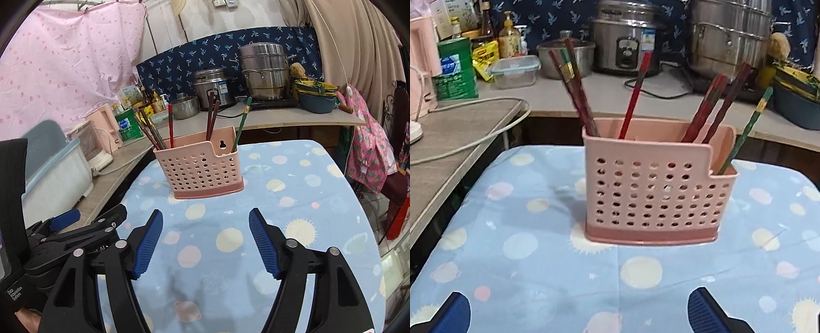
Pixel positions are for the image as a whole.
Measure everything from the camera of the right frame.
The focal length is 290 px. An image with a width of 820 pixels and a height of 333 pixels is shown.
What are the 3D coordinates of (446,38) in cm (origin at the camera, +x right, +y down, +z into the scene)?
(-60.0, -51.3, 86.6)

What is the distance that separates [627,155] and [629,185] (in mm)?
38

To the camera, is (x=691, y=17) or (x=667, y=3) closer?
(x=691, y=17)

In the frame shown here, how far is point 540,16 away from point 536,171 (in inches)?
35.43

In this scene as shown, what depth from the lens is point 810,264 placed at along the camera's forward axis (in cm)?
33.4

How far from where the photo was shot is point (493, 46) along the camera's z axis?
0.88 metres

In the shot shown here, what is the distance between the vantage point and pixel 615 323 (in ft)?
0.86

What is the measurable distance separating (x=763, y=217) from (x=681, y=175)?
0.21 meters

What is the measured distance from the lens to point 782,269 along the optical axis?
32.7 centimetres

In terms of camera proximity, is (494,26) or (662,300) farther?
(494,26)

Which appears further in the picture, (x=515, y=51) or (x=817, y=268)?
(x=515, y=51)

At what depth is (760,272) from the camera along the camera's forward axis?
1.063 ft

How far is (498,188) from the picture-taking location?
446 mm

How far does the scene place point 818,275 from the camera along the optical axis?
31.6 centimetres

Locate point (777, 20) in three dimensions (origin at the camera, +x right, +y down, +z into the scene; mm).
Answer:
(692, -630, 946)

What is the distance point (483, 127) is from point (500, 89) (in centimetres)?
34.7

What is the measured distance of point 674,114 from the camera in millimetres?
673
